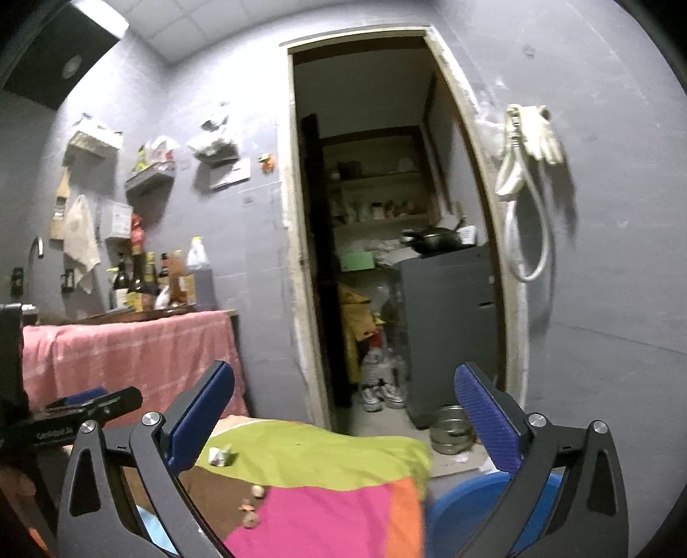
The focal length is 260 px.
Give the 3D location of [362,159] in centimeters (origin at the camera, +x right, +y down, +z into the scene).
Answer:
(18.7, -110.5, 210.6)

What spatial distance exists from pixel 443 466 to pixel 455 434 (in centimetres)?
14.5

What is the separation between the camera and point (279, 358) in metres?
0.849

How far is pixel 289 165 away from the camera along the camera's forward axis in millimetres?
850

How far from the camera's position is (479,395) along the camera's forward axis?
0.086 meters

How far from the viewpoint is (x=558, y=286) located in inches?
24.63

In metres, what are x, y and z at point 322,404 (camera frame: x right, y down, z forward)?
(-0.064, 0.414, 0.854)

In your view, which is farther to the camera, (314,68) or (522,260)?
(314,68)

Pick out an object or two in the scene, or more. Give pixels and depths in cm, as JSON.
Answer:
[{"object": "open doorway", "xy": [387, 236], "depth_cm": 207.8}, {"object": "grey cabinet", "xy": [451, 326], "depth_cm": 112.4}]

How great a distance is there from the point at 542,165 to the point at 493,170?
19.5 cm

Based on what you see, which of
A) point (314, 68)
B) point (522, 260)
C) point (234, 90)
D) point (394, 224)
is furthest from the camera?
point (394, 224)

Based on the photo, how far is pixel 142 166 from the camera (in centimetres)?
82.2

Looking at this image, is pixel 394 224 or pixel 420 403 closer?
pixel 420 403

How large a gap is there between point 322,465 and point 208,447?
0.734ft

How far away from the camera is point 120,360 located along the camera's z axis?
35.7 cm

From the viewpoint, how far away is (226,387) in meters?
0.101

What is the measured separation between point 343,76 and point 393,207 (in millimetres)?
1119

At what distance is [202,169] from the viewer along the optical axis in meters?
0.891
